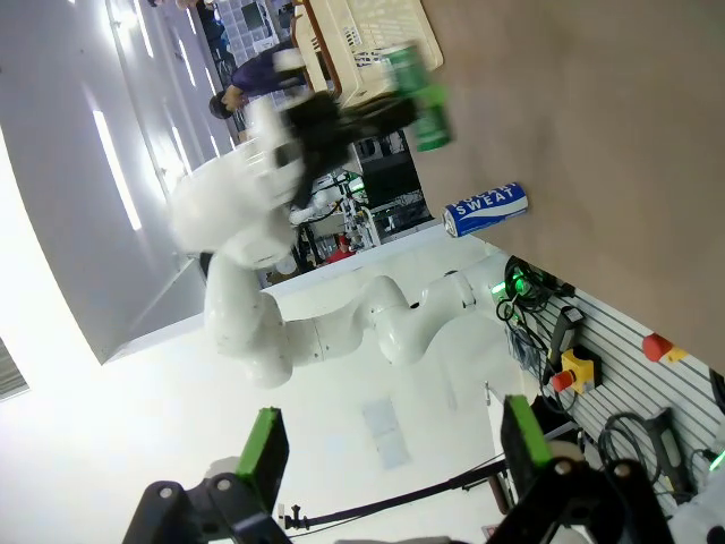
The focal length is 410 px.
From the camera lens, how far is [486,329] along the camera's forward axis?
2228 mm

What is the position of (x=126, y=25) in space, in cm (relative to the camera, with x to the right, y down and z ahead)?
(-254.7, -277.3, 326.5)

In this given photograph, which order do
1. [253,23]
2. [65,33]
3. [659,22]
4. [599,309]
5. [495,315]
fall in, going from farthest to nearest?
[253,23], [65,33], [495,315], [599,309], [659,22]

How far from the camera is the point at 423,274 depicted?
1.999 m

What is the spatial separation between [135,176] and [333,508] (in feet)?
10.147

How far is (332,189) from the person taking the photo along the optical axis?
3.007 m

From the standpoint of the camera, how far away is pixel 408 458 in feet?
7.970

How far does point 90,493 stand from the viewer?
6.989ft

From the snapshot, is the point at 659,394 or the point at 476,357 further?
the point at 476,357

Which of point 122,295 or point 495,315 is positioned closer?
point 495,315

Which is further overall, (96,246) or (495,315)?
(96,246)

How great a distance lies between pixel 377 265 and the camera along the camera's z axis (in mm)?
1955

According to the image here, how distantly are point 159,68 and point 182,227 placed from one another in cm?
493.8

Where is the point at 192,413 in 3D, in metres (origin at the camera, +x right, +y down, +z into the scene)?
(-0.952, 0.728, 2.075)

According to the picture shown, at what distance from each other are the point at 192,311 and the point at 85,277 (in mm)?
1515

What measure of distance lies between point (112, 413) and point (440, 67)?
2376 mm

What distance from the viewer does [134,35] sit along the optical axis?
3446 millimetres

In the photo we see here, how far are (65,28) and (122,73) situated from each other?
1063 millimetres

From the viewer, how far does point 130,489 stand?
2164 millimetres

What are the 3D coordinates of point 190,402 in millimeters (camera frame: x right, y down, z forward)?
(-945, 661, 2056)

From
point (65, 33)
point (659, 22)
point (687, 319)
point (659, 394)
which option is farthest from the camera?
point (65, 33)

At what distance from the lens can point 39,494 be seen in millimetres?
2074

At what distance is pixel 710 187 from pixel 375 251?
1884 millimetres
